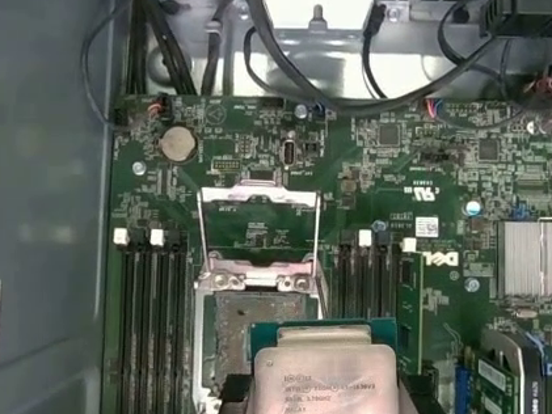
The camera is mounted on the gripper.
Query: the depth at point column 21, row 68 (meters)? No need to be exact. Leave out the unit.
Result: 0.21
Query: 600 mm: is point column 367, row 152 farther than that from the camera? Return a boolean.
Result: false
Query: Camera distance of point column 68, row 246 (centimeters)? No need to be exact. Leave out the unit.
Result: 26
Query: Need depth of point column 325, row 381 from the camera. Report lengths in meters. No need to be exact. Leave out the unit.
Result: 0.16
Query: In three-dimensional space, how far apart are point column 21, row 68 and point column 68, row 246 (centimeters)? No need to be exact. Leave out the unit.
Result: 9
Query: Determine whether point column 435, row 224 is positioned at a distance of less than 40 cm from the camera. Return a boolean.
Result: true
